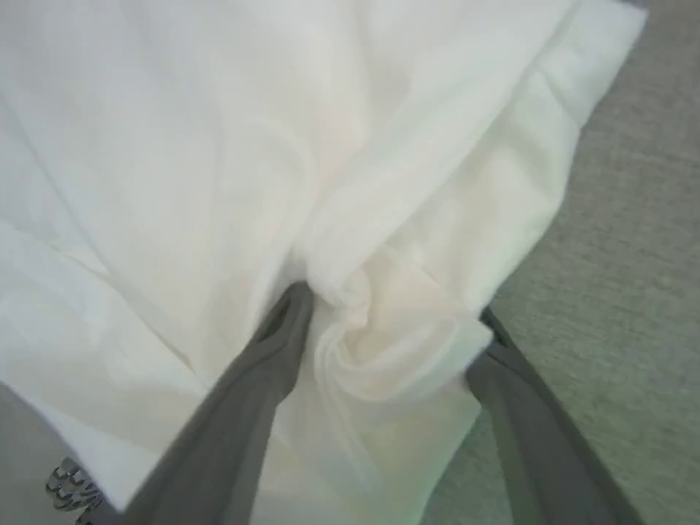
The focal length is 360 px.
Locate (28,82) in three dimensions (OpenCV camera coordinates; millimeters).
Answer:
(-127, -71, 142)

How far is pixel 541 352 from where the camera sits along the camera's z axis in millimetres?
86

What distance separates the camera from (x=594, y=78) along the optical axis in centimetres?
7.9

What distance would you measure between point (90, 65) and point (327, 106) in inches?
3.82

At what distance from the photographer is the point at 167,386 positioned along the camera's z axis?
0.423ft

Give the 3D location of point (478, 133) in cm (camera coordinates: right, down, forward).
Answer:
(3.2, -3.2, 8.8)

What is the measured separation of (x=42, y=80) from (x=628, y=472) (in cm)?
22.9

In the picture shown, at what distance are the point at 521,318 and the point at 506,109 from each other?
5.2 centimetres

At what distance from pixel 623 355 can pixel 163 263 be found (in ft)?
0.462

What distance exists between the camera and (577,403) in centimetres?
8.3

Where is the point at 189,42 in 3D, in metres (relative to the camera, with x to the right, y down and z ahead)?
(-0.052, -0.071, 0.116)

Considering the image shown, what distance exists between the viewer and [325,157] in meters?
0.105

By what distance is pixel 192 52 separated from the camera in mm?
116

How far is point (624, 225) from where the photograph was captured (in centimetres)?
7.8

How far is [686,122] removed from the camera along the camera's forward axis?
0.073m

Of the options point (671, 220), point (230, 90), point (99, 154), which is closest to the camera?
point (671, 220)

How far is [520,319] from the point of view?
0.087m

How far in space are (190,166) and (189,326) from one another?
0.055 m

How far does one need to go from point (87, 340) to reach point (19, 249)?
0.053 metres

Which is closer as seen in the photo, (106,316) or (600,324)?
(600,324)

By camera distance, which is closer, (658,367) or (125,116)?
(658,367)

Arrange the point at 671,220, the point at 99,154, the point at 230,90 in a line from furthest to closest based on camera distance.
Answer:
the point at 99,154 → the point at 230,90 → the point at 671,220

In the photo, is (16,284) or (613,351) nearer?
(613,351)
